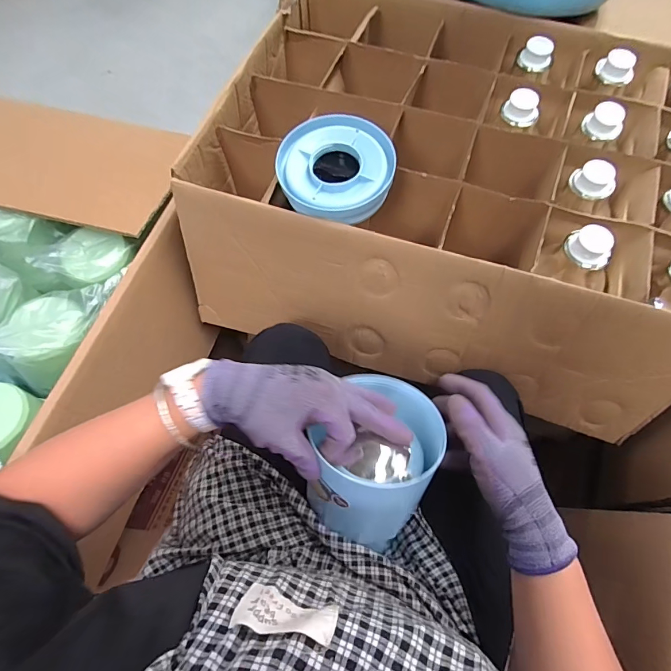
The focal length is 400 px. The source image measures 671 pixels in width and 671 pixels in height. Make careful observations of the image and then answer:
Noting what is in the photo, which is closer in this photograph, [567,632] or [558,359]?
[567,632]

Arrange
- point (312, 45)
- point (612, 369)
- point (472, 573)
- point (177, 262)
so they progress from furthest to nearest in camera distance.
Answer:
point (312, 45)
point (177, 262)
point (612, 369)
point (472, 573)

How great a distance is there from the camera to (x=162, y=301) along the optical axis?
60.2 centimetres

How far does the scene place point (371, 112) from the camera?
617mm

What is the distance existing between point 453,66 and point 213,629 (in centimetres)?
75.5

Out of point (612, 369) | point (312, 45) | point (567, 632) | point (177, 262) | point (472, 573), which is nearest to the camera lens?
point (567, 632)

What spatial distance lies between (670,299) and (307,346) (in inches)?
17.33

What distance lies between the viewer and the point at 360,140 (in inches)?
20.26

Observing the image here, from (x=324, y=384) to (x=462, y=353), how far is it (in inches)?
11.11

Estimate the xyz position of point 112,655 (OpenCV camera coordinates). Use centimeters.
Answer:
(-11.3, 16.3, 19.0)

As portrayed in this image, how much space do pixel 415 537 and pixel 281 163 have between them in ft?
1.565

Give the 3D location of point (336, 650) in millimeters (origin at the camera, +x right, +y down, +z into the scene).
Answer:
(1, 181, 210)

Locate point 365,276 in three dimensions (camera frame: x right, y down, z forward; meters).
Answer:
(0.039, -0.070, 0.513)

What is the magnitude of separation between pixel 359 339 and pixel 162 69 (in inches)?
80.38

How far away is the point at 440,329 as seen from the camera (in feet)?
1.755

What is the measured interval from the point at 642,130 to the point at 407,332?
43.4cm

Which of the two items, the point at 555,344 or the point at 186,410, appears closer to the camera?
the point at 186,410

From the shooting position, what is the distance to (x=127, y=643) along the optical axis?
0.200 m

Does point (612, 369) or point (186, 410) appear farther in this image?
point (612, 369)

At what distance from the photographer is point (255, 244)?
548mm

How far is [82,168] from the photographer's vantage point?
0.964 m

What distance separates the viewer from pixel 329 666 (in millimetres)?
204

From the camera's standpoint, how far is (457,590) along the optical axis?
406mm
